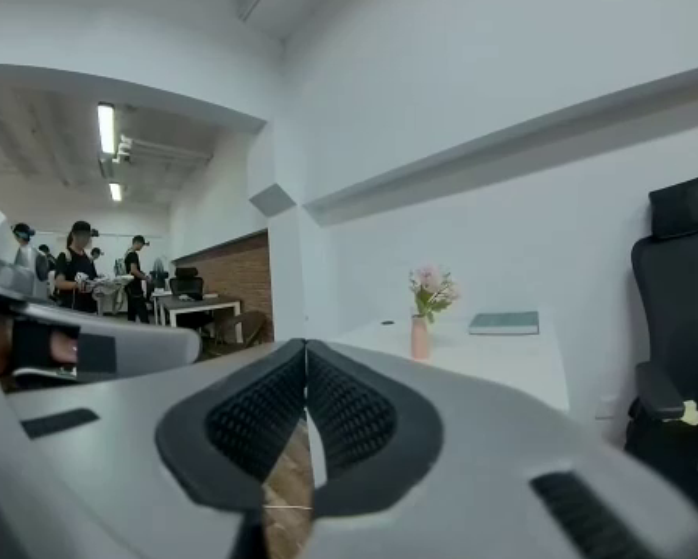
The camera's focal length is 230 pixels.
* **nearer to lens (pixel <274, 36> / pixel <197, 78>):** Pixel <197, 78>.
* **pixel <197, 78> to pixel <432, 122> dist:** 144.4cm.
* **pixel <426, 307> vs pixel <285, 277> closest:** Pixel <426, 307>.
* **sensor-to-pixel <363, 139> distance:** 108.8cm.
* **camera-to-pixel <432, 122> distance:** 85.4cm.
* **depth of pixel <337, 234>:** 149.8cm.
